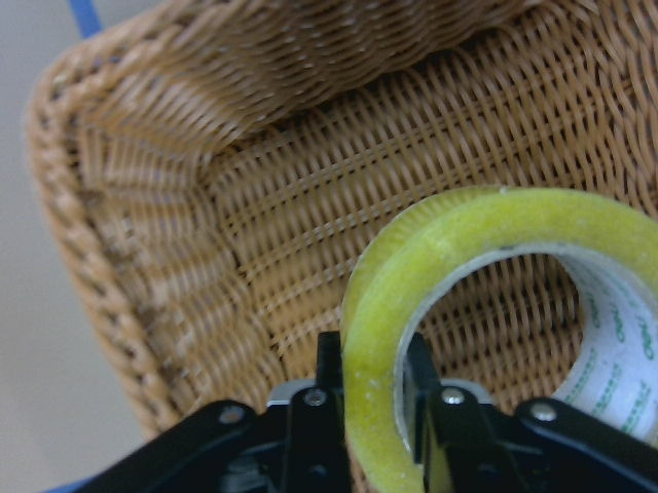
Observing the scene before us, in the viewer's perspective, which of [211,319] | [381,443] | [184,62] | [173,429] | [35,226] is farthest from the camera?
[35,226]

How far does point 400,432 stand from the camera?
0.444ft

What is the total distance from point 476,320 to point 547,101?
10.2 centimetres

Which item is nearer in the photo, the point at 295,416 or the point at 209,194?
the point at 295,416

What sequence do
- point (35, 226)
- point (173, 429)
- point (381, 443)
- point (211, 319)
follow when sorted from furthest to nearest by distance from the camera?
point (35, 226) → point (211, 319) → point (381, 443) → point (173, 429)

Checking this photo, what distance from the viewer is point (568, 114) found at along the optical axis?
207 mm

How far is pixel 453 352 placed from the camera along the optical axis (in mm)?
227

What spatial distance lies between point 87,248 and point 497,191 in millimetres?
142

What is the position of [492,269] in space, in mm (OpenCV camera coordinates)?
(71, 11, 220)

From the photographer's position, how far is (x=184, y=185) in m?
0.214

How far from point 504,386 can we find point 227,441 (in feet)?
0.544

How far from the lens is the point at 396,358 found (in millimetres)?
131

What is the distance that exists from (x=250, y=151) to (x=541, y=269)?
0.143m

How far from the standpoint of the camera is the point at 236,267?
228 mm

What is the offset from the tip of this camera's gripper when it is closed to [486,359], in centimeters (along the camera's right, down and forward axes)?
(5.9, 1.6, 6.8)

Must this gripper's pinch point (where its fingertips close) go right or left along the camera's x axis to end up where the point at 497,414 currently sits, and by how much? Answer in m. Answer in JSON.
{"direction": "right", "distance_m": 0.025}

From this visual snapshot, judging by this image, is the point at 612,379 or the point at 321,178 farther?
the point at 321,178

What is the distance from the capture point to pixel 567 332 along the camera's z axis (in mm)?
224

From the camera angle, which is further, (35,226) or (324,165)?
(35,226)

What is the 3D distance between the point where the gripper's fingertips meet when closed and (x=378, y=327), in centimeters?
3.3

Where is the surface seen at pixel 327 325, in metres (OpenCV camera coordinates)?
(-0.005, 0.038, 0.230)

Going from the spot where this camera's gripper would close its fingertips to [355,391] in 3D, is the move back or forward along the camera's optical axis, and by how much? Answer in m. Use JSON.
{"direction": "back", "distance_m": 0.027}

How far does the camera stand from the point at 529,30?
20.3 cm

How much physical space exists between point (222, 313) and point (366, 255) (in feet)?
0.282

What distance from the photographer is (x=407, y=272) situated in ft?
0.419

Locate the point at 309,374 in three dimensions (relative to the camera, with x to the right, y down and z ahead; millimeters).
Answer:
(-13, 63, 234)

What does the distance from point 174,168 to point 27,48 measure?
10.3 cm
